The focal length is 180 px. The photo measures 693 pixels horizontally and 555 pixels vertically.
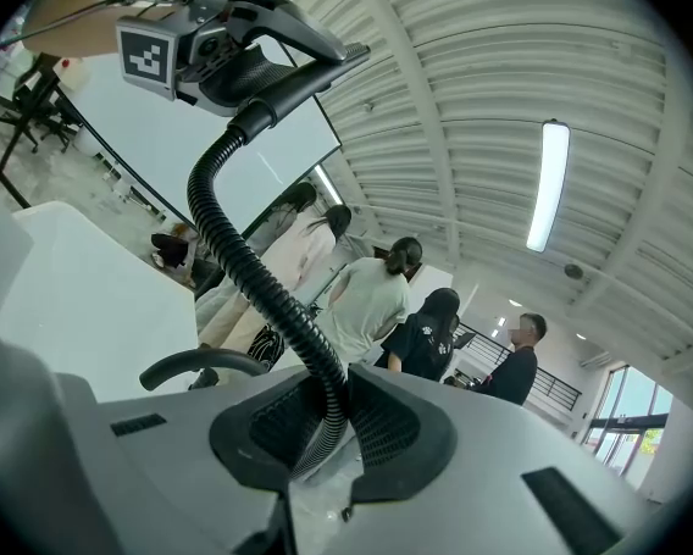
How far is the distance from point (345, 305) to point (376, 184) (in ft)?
8.14

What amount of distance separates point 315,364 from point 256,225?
0.92m

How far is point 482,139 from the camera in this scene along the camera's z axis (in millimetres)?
1167

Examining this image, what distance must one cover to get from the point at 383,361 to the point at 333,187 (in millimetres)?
2876

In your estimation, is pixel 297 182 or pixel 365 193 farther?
pixel 365 193

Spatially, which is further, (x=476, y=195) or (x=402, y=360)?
(x=476, y=195)

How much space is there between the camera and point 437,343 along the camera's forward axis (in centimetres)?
83.6

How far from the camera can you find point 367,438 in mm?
80

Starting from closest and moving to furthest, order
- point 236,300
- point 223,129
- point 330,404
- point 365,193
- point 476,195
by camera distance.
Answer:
point 330,404 → point 223,129 → point 236,300 → point 476,195 → point 365,193

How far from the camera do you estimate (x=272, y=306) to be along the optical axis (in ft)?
0.23

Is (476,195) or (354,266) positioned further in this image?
(476,195)

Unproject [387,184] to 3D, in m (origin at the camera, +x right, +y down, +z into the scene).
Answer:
(0.621, -1.384, 2.555)

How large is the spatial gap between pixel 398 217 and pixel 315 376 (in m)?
3.27

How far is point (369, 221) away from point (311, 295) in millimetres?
2341

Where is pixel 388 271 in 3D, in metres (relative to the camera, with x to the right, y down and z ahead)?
(0.206, -0.030, 0.888)

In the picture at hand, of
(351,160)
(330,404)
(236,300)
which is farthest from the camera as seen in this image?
(351,160)

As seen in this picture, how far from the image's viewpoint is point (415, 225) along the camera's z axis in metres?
2.87

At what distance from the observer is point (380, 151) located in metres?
2.11

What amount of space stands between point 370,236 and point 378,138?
212.3 cm

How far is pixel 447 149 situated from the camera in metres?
1.47

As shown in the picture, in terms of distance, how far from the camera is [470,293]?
237.2 centimetres

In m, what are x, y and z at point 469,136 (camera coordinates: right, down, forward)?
(1.102, -1.247, 1.227)

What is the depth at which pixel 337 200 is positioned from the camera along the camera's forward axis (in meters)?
3.17
